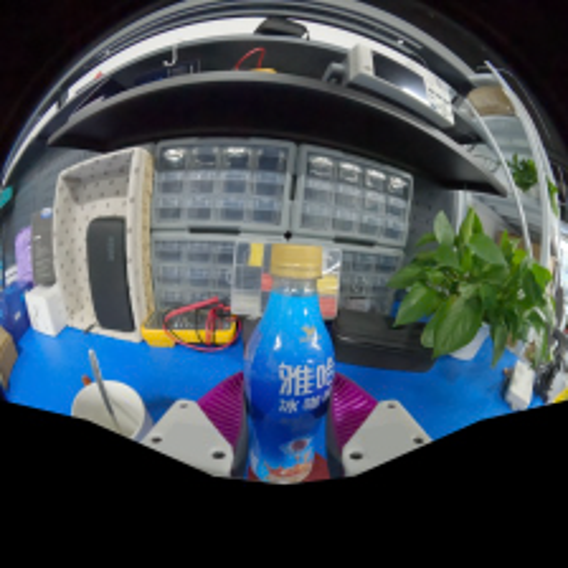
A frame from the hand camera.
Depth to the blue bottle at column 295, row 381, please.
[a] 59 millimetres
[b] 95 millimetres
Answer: [b] 95 millimetres
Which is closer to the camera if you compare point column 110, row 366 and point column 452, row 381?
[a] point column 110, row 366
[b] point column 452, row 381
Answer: [a] point column 110, row 366
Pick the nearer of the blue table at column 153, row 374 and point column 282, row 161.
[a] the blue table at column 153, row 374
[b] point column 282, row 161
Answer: [a] the blue table at column 153, row 374
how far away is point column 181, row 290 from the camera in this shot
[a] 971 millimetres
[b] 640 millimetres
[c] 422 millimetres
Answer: [c] 422 millimetres
